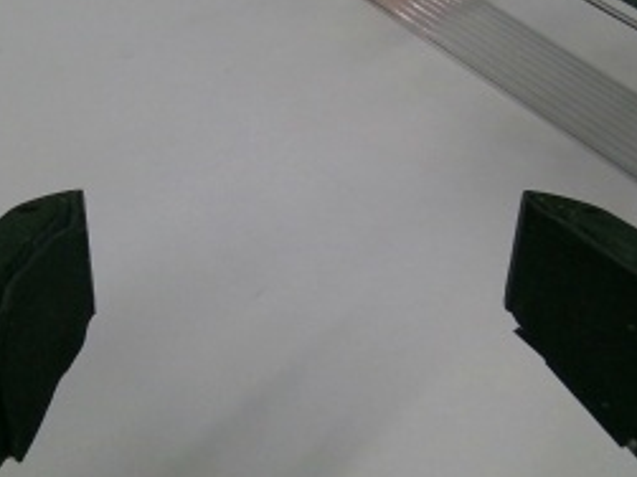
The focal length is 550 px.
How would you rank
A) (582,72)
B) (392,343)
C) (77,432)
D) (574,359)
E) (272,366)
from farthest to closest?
(582,72) > (392,343) > (272,366) > (77,432) > (574,359)

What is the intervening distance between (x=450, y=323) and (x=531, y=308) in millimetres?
148

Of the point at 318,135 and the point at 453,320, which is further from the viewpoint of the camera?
the point at 318,135

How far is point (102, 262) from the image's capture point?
209 mm

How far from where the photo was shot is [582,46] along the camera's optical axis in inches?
16.81

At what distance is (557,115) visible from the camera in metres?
0.361

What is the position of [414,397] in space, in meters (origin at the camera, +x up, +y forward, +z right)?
(-0.060, 0.213, 0.036)

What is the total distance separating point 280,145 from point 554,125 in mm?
184

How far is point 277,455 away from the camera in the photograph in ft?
0.608

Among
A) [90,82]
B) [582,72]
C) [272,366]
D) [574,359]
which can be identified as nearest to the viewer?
[574,359]

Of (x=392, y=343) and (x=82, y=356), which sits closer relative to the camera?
(x=82, y=356)

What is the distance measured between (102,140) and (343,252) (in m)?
0.123

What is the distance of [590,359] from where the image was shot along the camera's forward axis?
0.274 feet

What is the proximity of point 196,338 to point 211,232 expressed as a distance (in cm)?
5.1

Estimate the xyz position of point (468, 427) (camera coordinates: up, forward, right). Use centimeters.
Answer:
(-7.0, 21.2, 5.5)

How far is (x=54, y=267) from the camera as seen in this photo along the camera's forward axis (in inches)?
3.08

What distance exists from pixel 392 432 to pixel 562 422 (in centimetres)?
7.2

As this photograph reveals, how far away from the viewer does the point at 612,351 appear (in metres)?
0.079

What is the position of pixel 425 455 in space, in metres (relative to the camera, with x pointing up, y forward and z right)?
(-0.077, 0.201, 0.037)

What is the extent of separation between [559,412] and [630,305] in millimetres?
172

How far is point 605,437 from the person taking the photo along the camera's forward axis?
0.227 m

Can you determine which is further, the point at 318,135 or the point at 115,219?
the point at 318,135

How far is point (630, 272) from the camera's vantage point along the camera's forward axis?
7.6 centimetres
